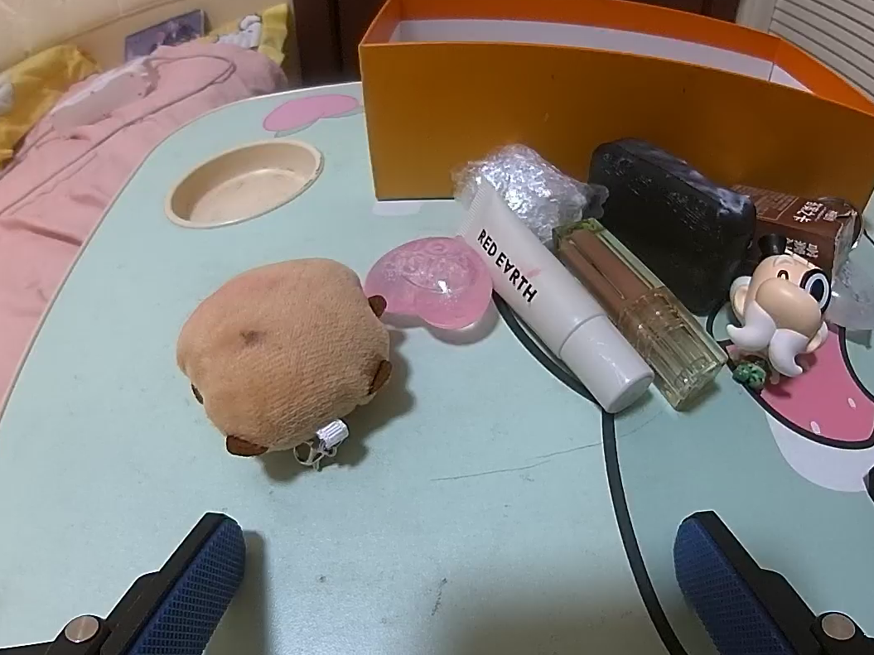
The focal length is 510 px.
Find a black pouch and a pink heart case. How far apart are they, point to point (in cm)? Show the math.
Black pouch: pixel (669, 214), depth ~ 14.6 cm
Pink heart case: pixel (429, 285), depth ~ 14.8 cm
Offset in the image plane ~ 7.9 cm
Depth offset = 14.8 - 14.6 = 0.2 cm
Straight-line distance = sqrt(offset in the image plane**2 + depth offset**2) = sqrt(7.9**2 + 0.2**2) = 7.9 cm
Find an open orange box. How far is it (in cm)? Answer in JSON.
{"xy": [595, 123], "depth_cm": 16.7}
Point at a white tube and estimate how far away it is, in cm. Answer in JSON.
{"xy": [545, 297], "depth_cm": 13.9}
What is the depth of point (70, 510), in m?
0.11
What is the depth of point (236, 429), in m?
0.11
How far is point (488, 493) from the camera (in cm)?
12.2
